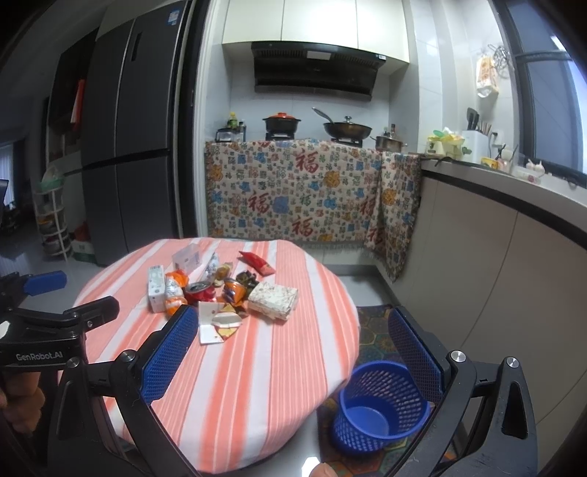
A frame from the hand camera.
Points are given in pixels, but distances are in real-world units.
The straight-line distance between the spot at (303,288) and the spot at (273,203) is 0.78 m.
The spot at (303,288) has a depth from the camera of 0.54 m.
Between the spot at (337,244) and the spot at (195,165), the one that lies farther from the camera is the spot at (337,244).
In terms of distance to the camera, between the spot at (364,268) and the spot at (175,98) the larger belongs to the spot at (364,268).
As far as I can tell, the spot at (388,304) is 1.23 m from the camera.
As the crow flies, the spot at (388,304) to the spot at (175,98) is 1.68 m.
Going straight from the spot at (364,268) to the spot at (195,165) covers 1.22 m.
